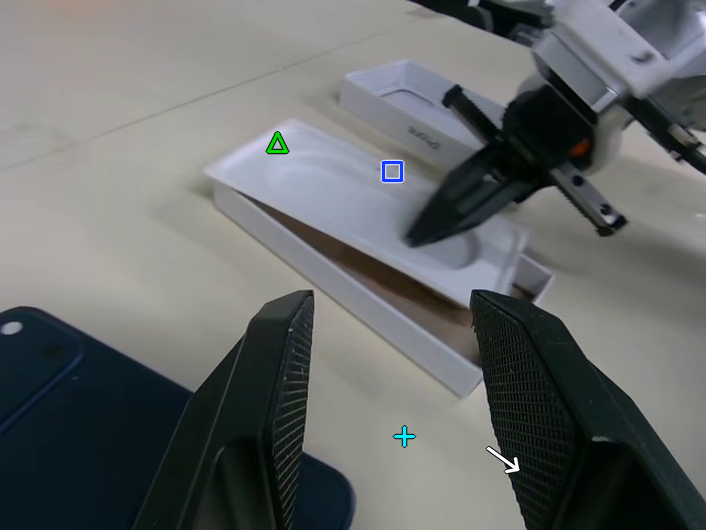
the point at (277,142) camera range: 28.6 centimeters
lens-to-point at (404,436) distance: 17.5 centimeters
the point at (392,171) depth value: 28.3 centimeters
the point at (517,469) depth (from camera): 7.6 centimeters
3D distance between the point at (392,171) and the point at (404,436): 16.9 centimeters
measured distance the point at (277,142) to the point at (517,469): 25.3 centimeters
